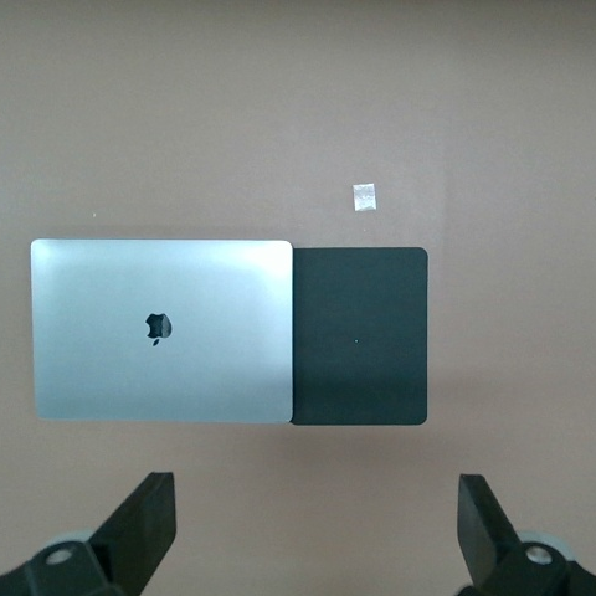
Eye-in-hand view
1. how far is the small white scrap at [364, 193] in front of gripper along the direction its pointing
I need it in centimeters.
39.5
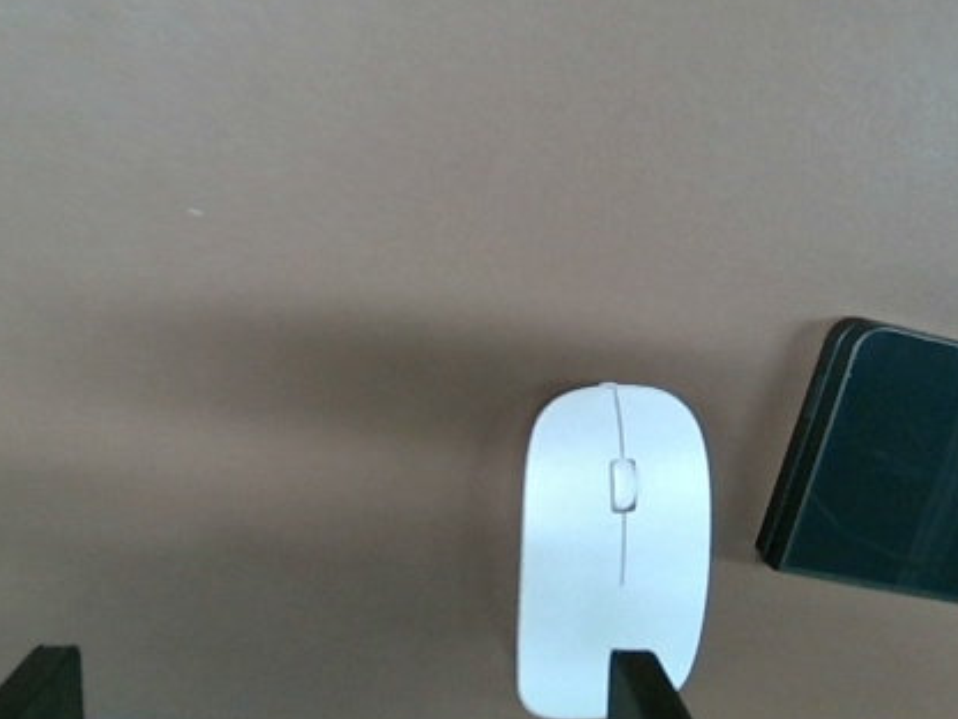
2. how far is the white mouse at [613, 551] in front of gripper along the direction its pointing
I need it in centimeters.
11.6
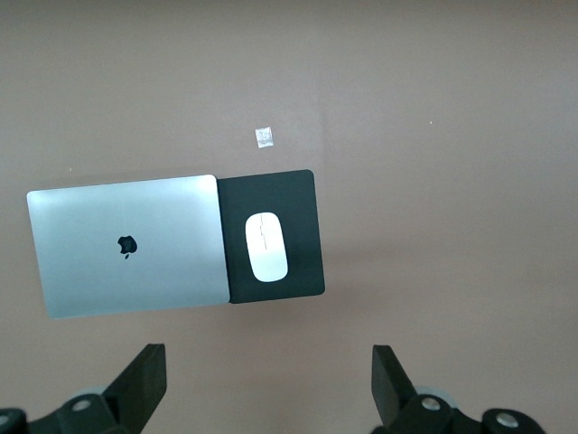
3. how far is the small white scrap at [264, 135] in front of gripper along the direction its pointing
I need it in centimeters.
40.0
